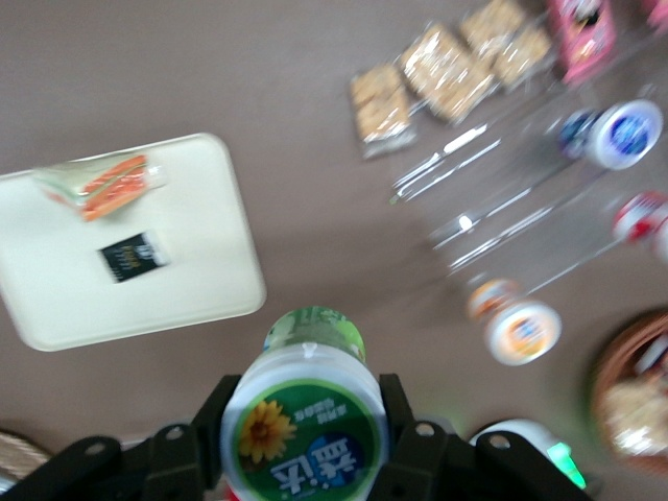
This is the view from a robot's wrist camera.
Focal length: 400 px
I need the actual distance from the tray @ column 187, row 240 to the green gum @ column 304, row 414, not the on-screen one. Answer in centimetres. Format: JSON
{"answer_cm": 50.9}
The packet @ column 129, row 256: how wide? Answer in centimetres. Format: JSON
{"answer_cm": 5.4}
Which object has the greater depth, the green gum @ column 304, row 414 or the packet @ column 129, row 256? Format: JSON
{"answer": "packet"}
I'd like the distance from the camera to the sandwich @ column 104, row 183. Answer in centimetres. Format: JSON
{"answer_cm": 48.7}
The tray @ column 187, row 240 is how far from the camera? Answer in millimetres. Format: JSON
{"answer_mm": 580}
